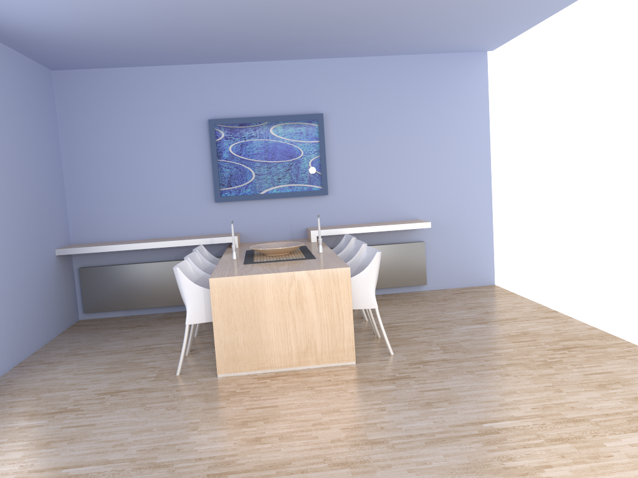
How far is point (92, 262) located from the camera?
19.9 feet

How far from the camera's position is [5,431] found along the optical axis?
10.7 ft

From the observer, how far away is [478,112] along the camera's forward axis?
633cm

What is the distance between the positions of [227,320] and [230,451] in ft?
4.02

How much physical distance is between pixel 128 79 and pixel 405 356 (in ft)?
13.6

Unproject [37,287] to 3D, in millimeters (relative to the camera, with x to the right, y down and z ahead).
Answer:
(-2586, 449, 5068)

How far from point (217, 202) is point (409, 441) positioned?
396 cm

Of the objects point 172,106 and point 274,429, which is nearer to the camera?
point 274,429

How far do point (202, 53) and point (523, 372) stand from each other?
164 inches

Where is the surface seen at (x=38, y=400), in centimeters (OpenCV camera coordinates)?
(-189, 109, 372)

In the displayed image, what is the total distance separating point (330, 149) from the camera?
20.4 ft

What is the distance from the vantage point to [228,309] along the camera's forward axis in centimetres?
391

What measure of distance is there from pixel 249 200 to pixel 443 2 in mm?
2848

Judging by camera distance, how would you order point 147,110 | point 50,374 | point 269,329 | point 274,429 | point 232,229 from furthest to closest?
point 147,110 > point 232,229 > point 50,374 > point 269,329 > point 274,429

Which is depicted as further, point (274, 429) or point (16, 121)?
point (16, 121)

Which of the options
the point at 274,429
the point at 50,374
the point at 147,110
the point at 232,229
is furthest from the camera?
the point at 147,110

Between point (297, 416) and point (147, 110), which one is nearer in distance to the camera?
point (297, 416)

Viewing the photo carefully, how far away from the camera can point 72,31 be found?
4.52 m

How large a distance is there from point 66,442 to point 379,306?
3457 millimetres

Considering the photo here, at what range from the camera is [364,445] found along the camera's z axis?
110 inches

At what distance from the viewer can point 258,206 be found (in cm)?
619

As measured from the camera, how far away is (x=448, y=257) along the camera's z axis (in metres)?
6.46

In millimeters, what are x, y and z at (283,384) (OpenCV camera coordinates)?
(-237, 982, 3713)
